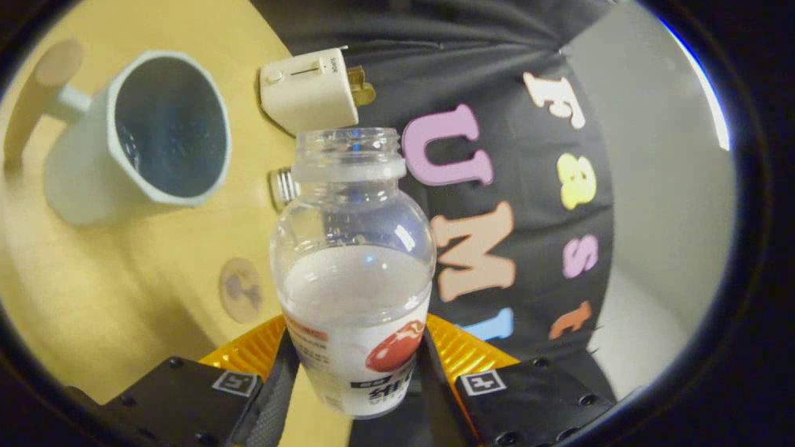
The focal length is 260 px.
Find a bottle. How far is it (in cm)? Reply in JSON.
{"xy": [353, 248], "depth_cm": 8.5}
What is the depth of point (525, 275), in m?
0.804
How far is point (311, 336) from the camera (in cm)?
8.7
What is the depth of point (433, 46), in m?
0.792
